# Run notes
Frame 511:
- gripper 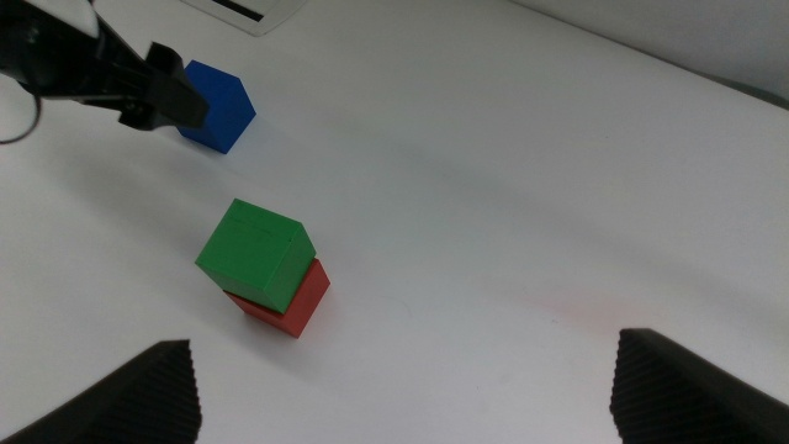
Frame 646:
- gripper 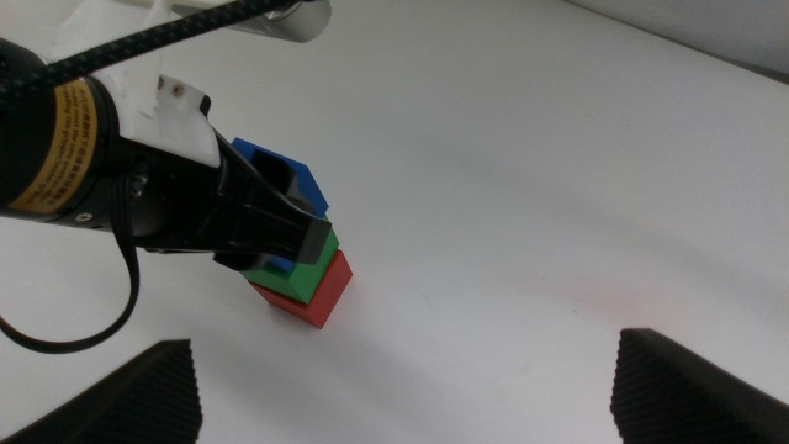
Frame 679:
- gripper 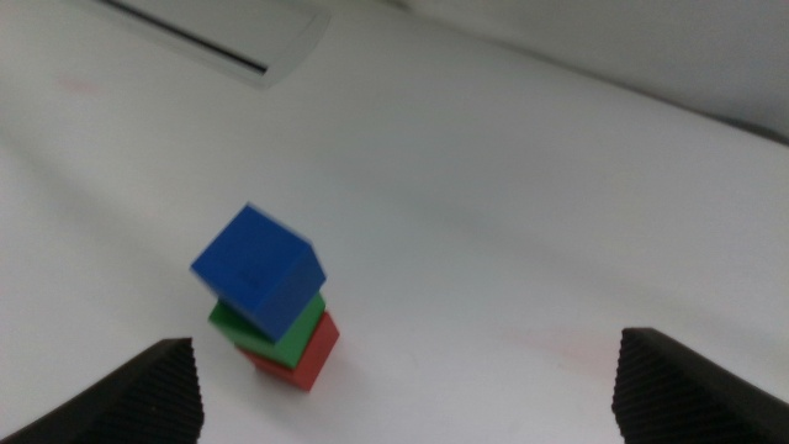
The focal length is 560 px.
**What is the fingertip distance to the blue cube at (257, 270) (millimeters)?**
201 millimetres.

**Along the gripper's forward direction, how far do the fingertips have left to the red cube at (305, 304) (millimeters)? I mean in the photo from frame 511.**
252 millimetres.

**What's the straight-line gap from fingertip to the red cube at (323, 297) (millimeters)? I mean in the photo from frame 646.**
280 millimetres.

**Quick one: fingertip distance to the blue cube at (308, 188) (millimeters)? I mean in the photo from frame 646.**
207 millimetres.

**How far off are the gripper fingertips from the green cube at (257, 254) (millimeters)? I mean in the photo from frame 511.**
236 millimetres.

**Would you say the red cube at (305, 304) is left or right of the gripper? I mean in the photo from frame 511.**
Left.

